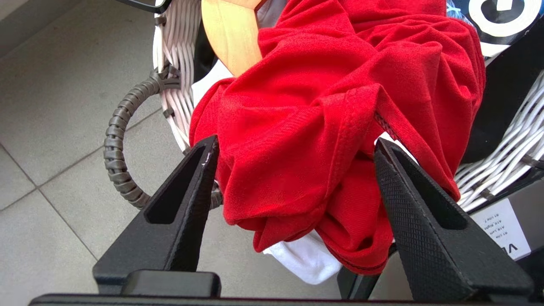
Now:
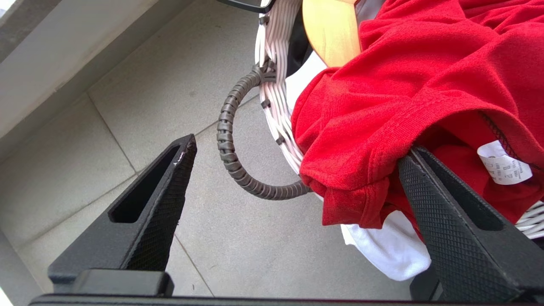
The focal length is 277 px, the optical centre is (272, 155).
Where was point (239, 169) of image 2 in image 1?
[132, 190]
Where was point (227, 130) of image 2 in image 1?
[115, 146]
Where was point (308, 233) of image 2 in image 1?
[240, 237]
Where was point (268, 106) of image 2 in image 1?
[172, 115]
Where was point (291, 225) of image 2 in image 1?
[222, 231]
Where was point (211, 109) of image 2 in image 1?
hidden
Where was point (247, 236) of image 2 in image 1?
hidden
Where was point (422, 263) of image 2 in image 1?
[334, 266]
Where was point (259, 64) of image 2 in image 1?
[158, 70]
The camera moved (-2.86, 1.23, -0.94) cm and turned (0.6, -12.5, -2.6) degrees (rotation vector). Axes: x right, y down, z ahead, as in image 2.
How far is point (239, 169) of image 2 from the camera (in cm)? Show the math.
Same point in image 1: (132, 190)
Lens distortion: small
Without the rotation = (132, 190) rotated by (-0.6, 12.5, 2.6) degrees = (200, 185)
Disparity in x = 200 − 239 = -39 px
Pixels from centre = 200 − 272 = -72 px
Depth = (focal length × move right − pixels from centre × move ahead) / disparity = (277 × (-2.86) − (-72) × (-0.94)) / (-39) = (-792.22 − 67.68) / (-39) = -859.9 / (-39) = 22.0 cm
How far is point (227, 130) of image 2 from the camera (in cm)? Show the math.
Same point in image 1: (115, 146)
Lens distortion: small
Without the rotation = (115, 146) rotated by (-0.6, 12.5, 2.6) degrees = (188, 144)
Disparity in x = 188 − 227 = -39 px
Pixels from centre = 188 − 272 = -84 px
Depth = (focal length × move right − pixels from centre × move ahead) / disparity = (277 × (-2.86) − (-84) × (-0.94)) / (-39) = (-792.22 − 78.96) / (-39) = -871.18 / (-39) = 22.3 cm
